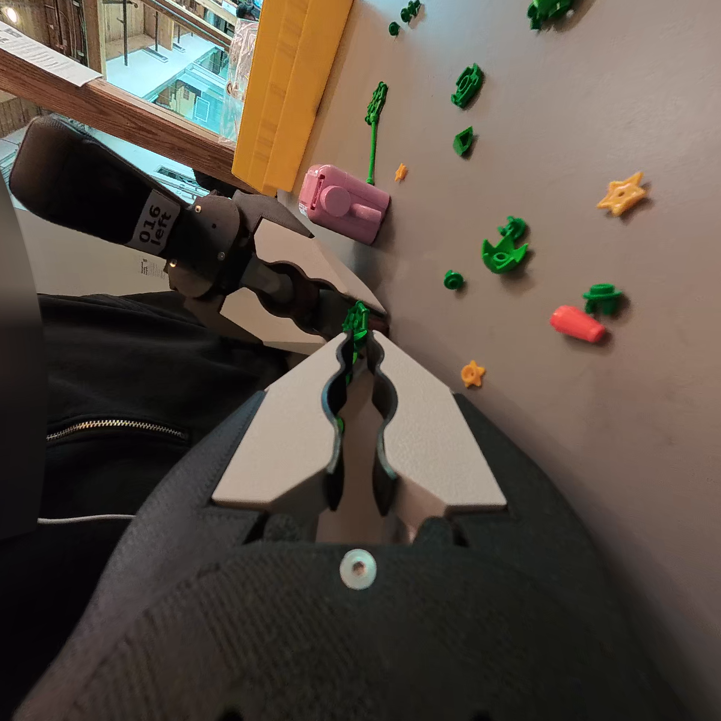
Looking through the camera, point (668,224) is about 7.1 cm away.
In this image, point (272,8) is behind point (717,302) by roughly 31.6 cm.
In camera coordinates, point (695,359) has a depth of 6.3 cm.
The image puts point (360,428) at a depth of 18.2 cm.
